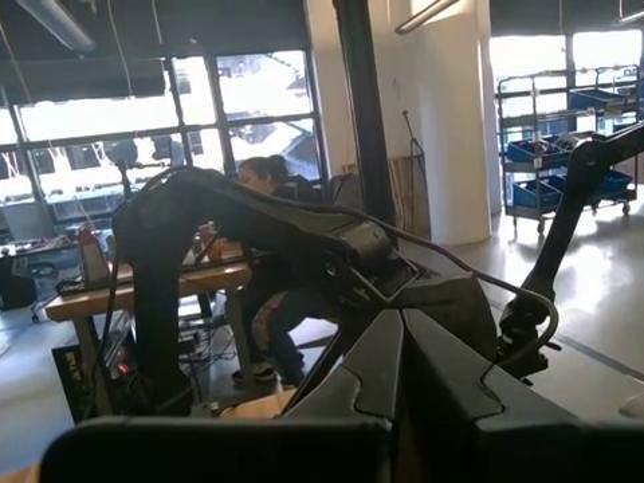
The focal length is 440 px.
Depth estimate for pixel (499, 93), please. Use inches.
180.0 in.
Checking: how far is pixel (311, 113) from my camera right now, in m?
4.566 m.
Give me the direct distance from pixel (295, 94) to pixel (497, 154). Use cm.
228.6 cm.
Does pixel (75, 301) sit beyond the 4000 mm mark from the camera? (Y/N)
N.
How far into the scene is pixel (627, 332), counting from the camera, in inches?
92.6 in.
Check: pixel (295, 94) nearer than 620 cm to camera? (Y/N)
Y.
